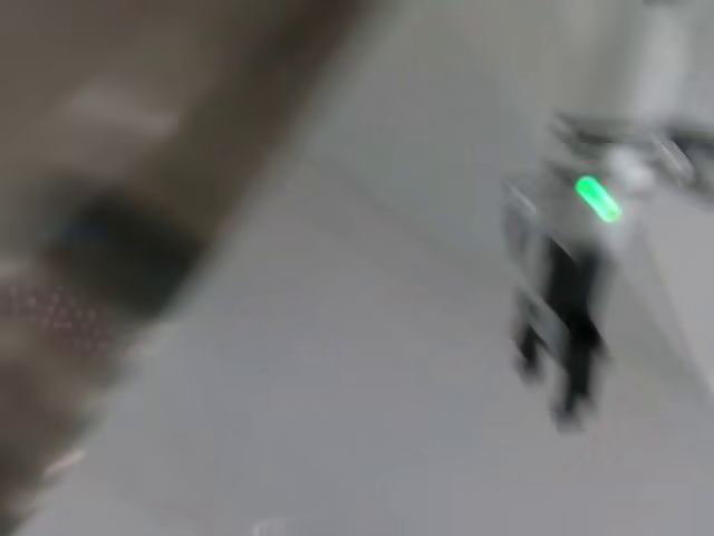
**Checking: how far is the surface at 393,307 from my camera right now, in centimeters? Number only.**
41.8

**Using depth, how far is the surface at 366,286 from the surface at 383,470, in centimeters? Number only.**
11.7

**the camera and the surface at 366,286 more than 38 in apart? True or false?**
False

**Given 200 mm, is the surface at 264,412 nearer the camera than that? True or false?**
False

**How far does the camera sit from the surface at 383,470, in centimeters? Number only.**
42.3

